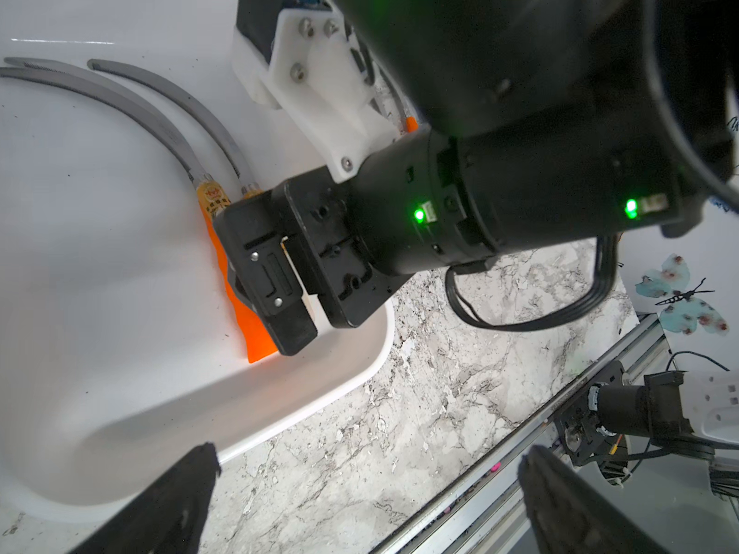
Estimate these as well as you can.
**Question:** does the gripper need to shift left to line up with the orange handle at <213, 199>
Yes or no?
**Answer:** Yes.

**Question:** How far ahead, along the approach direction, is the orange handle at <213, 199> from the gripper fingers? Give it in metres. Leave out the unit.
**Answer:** 0.195

